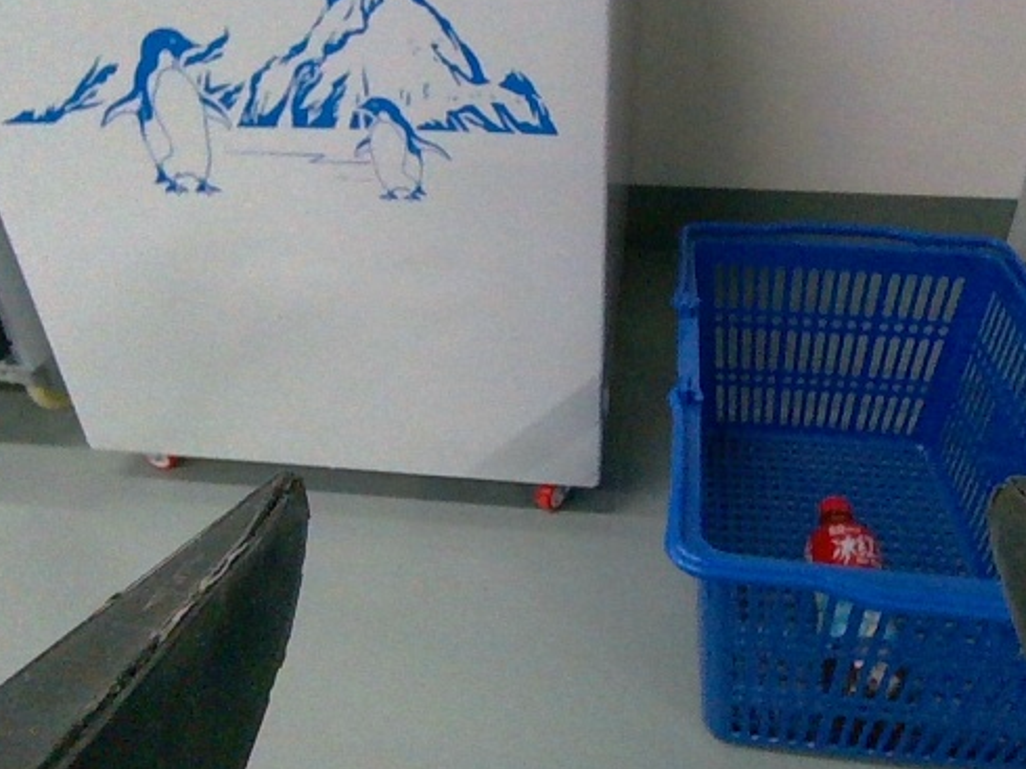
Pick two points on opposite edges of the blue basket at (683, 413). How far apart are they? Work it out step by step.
Real size ≈ 47.4 cm
Opposite edges: (945, 768), (967, 238)
Size in the image = √((967 − 945)² + (768 − 238)²) = 530 px
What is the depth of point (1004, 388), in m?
0.765
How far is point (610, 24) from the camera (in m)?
0.582
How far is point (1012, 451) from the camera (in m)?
0.738
